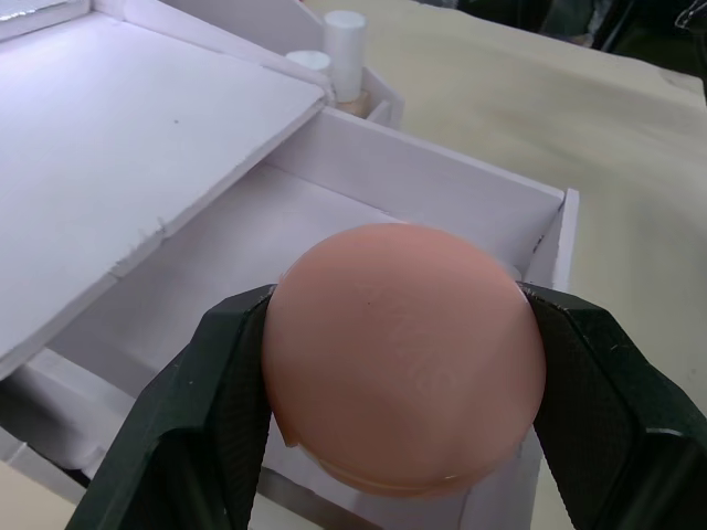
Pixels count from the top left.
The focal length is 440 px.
**Looking at this photo, what's the depth of the point at column 612, row 409? Answer in m. Leave out the unit.**
0.059

**What depth would a depth sensor at the camera report for the point at column 537, row 309? Answer in m. Leave out the unit.**
0.082

**The point at column 566, row 222 is how far from the camera? Answer in m. Leave out the unit.**
0.156

